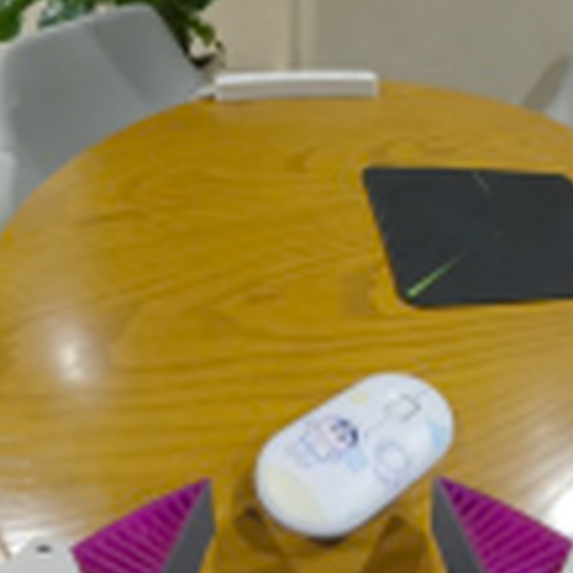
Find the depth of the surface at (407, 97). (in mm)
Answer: 634 mm
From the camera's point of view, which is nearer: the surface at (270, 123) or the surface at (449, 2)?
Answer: the surface at (270, 123)
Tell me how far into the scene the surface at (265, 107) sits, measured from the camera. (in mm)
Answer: 598 mm
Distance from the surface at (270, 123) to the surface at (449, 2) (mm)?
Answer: 748 mm
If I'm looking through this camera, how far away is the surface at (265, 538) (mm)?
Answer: 192 mm
